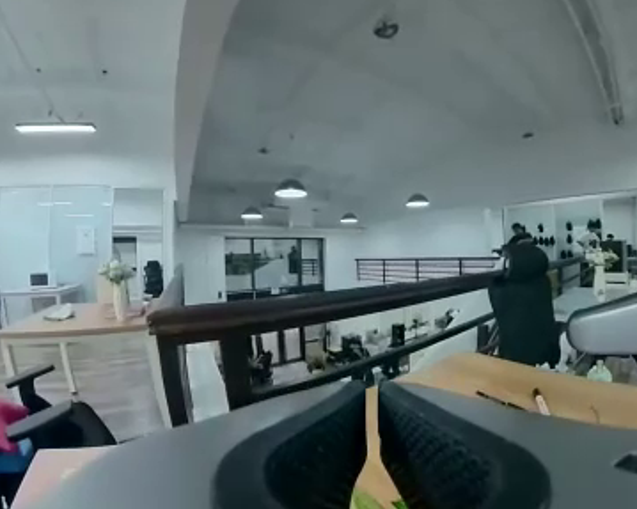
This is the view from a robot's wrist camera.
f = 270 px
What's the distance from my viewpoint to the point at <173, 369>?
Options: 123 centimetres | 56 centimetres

56 centimetres

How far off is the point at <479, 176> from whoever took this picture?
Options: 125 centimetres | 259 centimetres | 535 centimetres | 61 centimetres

535 centimetres

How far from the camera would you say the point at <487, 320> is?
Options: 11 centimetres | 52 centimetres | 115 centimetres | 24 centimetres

115 centimetres

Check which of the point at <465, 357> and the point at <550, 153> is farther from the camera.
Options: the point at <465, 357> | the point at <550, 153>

the point at <550, 153>

